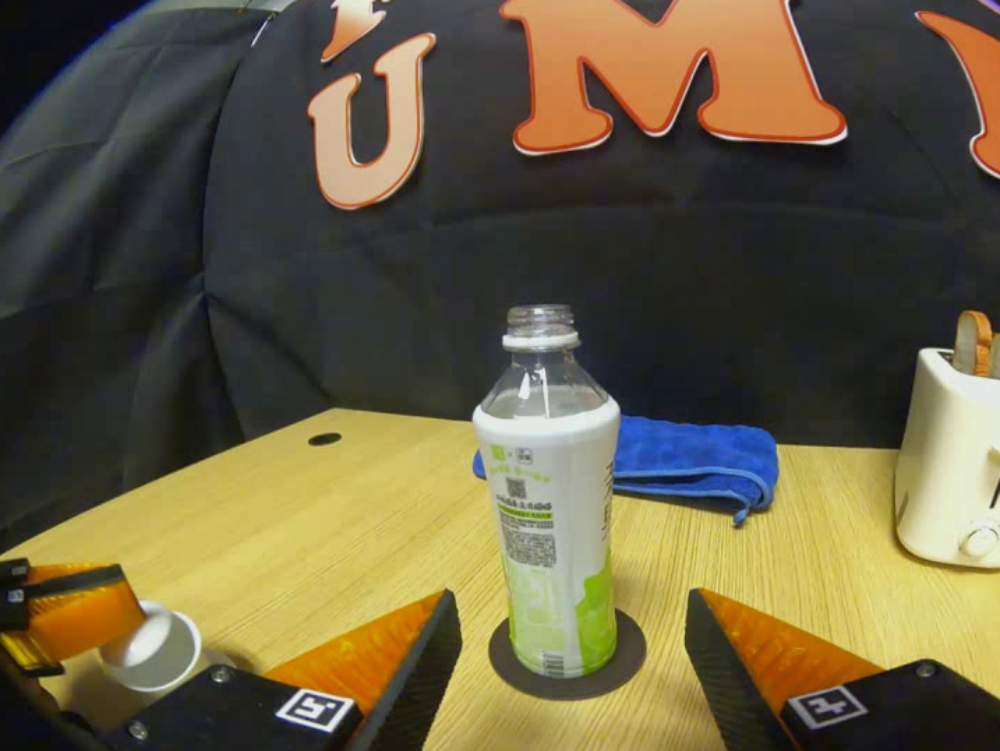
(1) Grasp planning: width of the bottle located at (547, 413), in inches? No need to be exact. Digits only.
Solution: 2
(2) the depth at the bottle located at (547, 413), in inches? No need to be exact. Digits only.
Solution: 6
